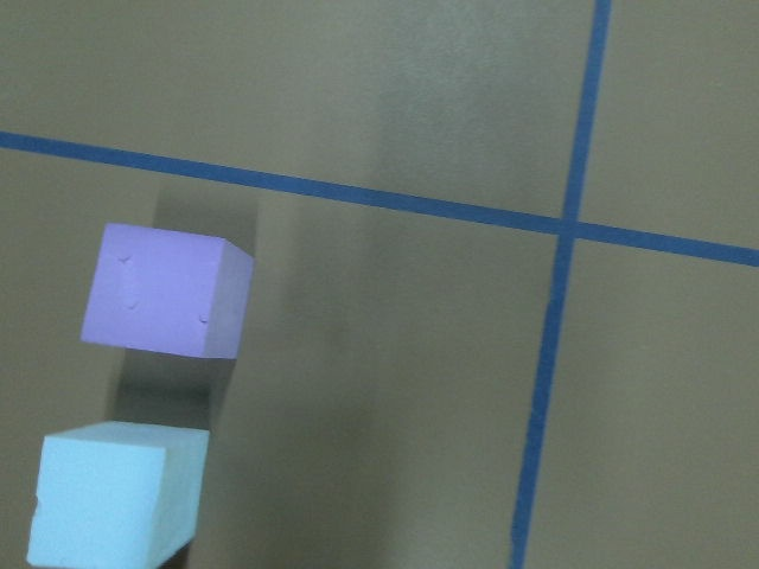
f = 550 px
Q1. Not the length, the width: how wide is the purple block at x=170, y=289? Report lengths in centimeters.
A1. 8.3 cm

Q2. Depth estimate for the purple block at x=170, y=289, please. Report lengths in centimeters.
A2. 27.6 cm

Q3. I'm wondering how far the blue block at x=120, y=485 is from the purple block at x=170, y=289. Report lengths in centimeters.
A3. 9.4 cm

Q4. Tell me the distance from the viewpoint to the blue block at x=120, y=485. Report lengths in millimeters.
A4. 248 mm

